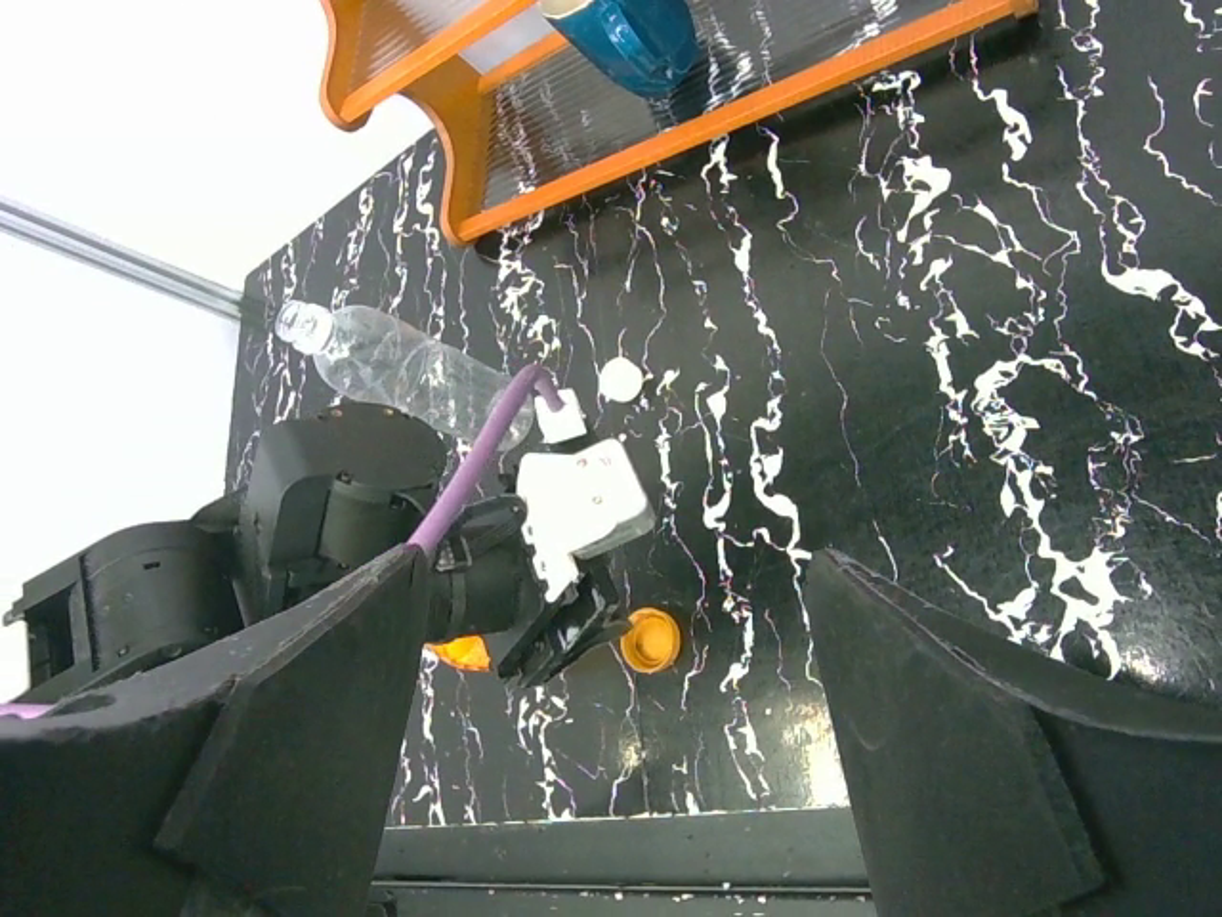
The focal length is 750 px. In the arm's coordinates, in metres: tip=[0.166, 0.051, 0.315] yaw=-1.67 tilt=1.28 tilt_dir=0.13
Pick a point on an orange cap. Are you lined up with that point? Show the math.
Orange cap: at (652, 644)
Spot straight below the gripper: (977, 658)
Error right in the picture ≈ -0.197 m
Error up in the picture ≈ 0.020 m
Picture right, in the arm's axes = (cos(yaw), sin(yaw)) = (cos(-1.67), sin(-1.67)) = (-0.099, -0.995)
Picture up, in the arm's axes = (-sin(yaw), cos(yaw)) = (0.995, -0.099)
Move = error right · picture right + error up · picture up = -0.197 · (-0.099, -0.995) + 0.020 · (0.995, -0.099) = (0.039, 0.194) m
Target = tip + move = (0.166, 0.051) + (0.039, 0.194) = (0.205, 0.245) m
Distance to move = √(0.039² + 0.194²) = 0.198 m
Lined up (within 0.02 m)? 0.198 ≥ 0.02, so no
